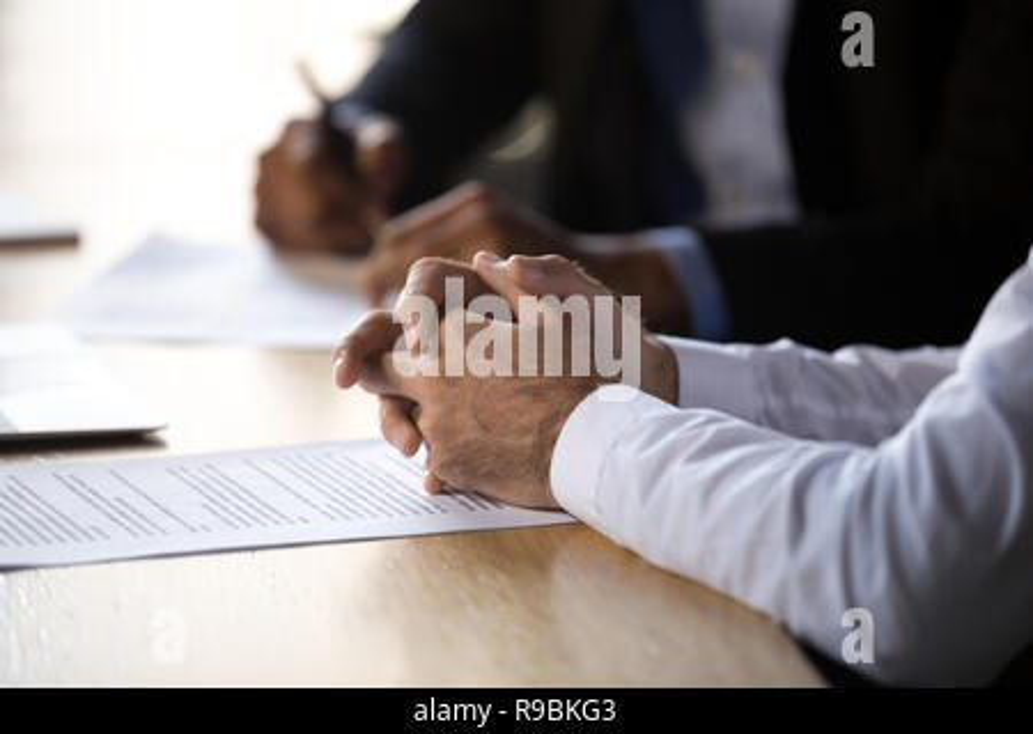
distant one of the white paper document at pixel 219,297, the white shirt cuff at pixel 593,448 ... The white paper document.
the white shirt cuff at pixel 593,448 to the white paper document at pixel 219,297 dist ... 22 in.
